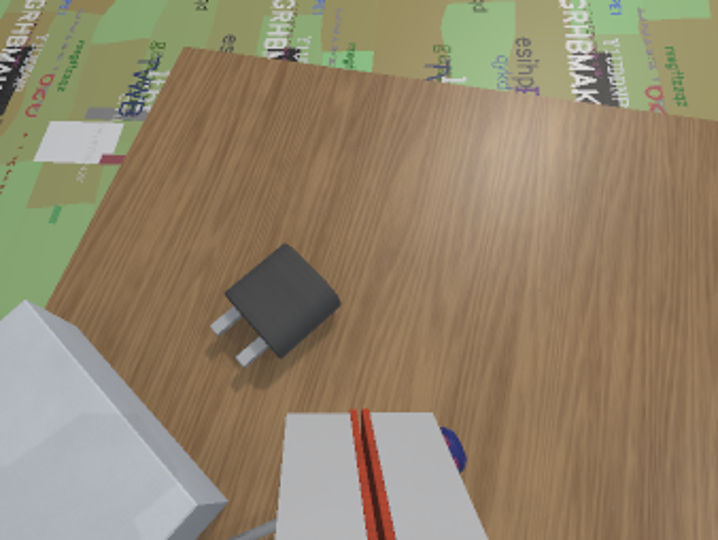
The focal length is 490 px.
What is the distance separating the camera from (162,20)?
14.04 inches

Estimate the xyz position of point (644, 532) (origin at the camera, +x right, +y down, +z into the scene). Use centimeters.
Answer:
(12.0, 11.1, 21.8)

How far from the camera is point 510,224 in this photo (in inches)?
10.96

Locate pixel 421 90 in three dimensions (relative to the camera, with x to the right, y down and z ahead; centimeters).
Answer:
(4.0, -11.7, 31.9)

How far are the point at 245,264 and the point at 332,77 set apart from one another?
14.5 cm

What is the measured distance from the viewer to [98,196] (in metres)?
0.29

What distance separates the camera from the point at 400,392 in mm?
243

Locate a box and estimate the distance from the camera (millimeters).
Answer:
(49, 485), 188 millimeters

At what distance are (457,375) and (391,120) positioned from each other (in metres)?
0.16

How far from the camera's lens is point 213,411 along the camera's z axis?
242mm

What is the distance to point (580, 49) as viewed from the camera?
32.8 cm

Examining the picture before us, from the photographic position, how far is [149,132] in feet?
1.03

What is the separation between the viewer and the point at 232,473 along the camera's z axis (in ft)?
0.76

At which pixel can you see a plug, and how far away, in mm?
(279, 302), 240 mm
